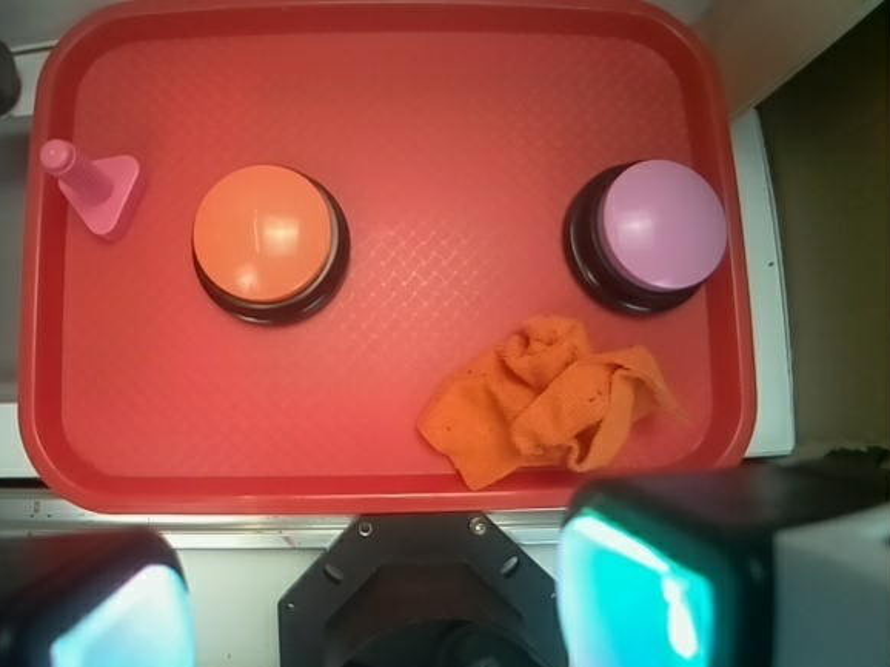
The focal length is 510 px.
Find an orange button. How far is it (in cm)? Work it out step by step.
Position in the image: (267, 234)
Edge pixels: (270, 165), (270, 322)
Span in the image = 322 − 165 = 157 px
True span ≈ 8.1 cm
Distance from the camera = focal length × true span / span in the image = 510 × 8.1 / 157 = 26.3 cm
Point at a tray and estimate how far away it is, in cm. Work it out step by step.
Position in the image: (222, 464)
Edge pixels: (25, 257), (742, 257)
Span in the image = 742 − 25 = 717 px
True span ≈ 39.8 cm
Distance from the camera = focal length × true span / span in the image = 510 × 39.8 / 717 = 28.3 cm
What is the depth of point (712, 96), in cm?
28.7
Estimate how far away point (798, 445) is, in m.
0.290
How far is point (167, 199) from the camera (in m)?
0.282
